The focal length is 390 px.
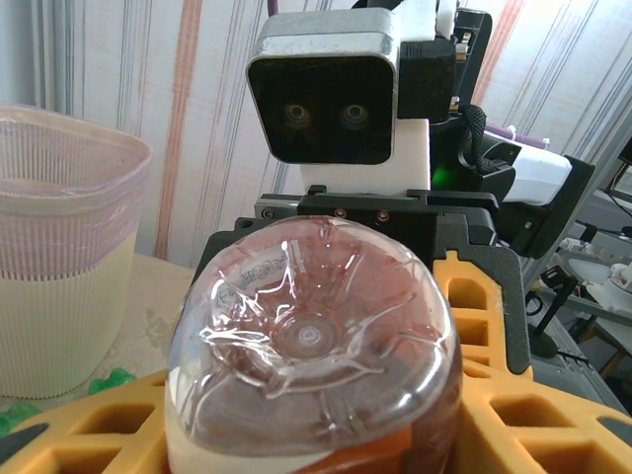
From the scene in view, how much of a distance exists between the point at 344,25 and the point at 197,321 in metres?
0.09

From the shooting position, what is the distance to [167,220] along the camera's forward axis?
0.86m

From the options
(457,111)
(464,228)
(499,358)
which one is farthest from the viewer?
(457,111)

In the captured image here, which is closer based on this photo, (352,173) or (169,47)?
(352,173)

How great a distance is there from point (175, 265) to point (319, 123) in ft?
2.50

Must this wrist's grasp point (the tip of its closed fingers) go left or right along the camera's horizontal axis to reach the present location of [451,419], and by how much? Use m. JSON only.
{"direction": "right", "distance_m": 0.022}

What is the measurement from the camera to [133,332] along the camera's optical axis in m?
0.63

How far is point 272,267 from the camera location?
0.08 meters

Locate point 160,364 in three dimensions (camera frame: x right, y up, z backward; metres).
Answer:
(-0.232, -0.200, -0.587)

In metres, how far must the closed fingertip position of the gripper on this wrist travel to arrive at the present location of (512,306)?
0.06

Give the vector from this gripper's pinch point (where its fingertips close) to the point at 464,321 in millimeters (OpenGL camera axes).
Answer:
(42, 10, -15)

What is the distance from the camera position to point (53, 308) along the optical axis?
423 mm

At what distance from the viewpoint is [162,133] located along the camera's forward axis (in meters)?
0.78

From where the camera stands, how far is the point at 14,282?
38.9cm

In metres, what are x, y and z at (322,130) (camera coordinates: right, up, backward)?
(0.003, 0.033, -0.123)

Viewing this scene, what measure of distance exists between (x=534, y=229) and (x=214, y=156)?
592 millimetres

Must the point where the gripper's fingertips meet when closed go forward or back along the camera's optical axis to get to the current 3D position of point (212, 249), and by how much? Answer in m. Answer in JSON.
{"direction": "forward", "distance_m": 0.042}

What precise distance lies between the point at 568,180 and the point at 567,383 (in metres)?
0.64

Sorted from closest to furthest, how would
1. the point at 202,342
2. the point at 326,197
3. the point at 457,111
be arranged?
the point at 202,342 → the point at 326,197 → the point at 457,111

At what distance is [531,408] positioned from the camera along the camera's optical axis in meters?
0.07

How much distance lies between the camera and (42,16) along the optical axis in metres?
0.70

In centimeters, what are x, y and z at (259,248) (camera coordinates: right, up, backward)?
(-1.1, -0.3, -7.9)

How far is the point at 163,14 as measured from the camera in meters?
0.69

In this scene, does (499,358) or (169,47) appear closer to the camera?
(499,358)

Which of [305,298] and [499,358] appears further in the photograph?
[499,358]

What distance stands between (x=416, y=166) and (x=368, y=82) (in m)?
0.05

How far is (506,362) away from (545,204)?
395 millimetres
